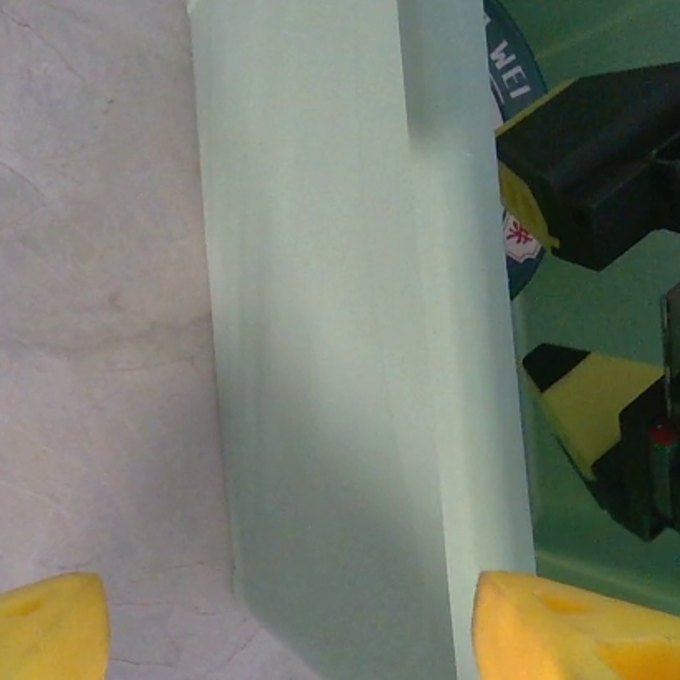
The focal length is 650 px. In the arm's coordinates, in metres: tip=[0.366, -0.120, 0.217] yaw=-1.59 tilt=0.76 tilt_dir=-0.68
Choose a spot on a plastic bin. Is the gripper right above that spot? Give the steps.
Plastic bin: at (378, 465)
Spot straight below the gripper: (44, 501)
Offset right in the picture: about 0.059 m
Offset up in the picture: about 0.017 m
Picture right, in the arm's axes = (cos(yaw), sin(yaw)) = (cos(-1.59), sin(-1.59)) = (-0.019, -1.000)
Picture up, in the arm's axes = (-sin(yaw), cos(yaw)) = (1.000, -0.019)
Move = offset right * picture right + offset up * picture up = 0.059 * (-0.019, -1.000) + 0.017 * (1.000, -0.019) = (0.016, -0.059) m
Target = tip + move = (0.366, -0.120) + (0.016, -0.059) = (0.382, -0.179) m
Length of the move = sqrt(0.016^2 + (-0.059)^2) = 0.061 m
Lined up (within 0.02 m)? 0.061 >= 0.02, so no
